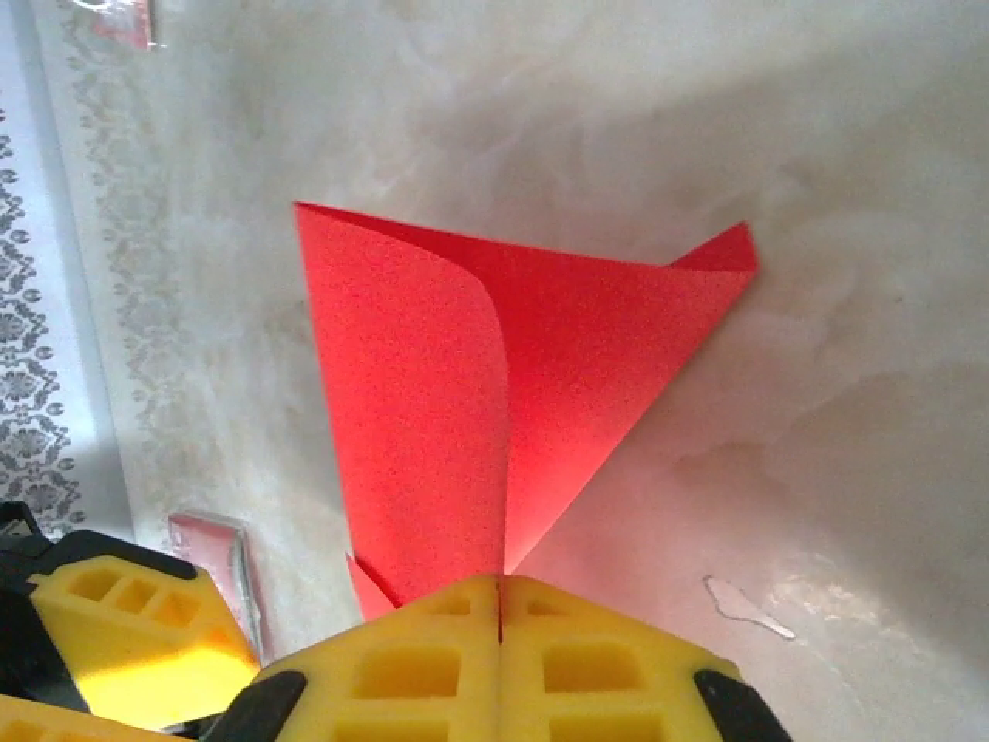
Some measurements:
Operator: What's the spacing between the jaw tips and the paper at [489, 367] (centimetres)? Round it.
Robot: 4 centimeters.
